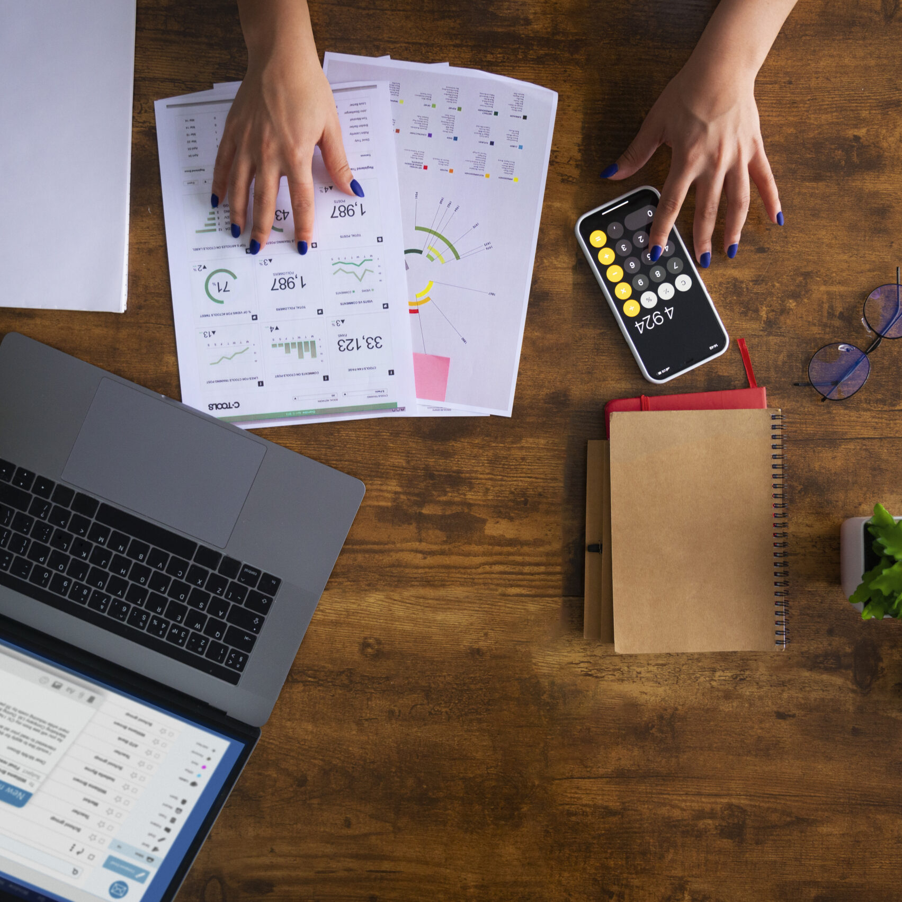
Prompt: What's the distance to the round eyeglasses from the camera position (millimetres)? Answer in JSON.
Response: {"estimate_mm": 781}

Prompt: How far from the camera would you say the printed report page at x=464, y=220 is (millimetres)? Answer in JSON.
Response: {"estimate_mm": 769}

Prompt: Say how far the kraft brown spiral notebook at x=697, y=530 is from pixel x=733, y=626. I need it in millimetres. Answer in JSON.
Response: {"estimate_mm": 89}

